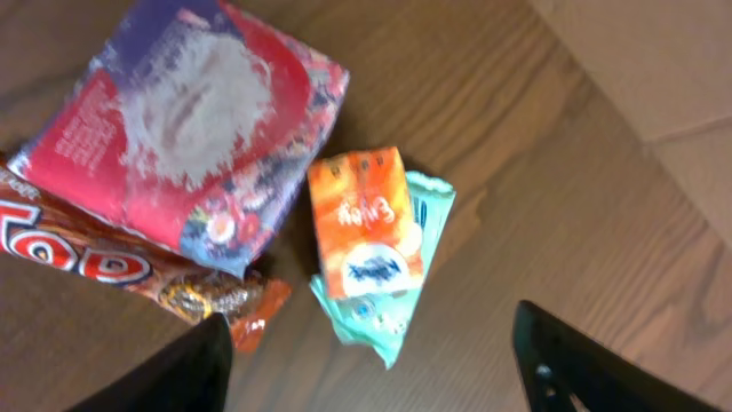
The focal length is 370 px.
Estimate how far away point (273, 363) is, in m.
0.23
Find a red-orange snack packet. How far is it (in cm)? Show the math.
Pixel: (367, 229)
Edge pixels: (356, 153), (377, 292)
Size in pixels = √((377 - 356)² + (292 - 153)²) = 141 px
Real size ≈ 7.4 cm
Distance = focal length · real size / size in pixels = 370 · 7.4 / 141 = 19.4 cm
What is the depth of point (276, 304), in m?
0.22
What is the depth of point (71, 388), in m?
0.20
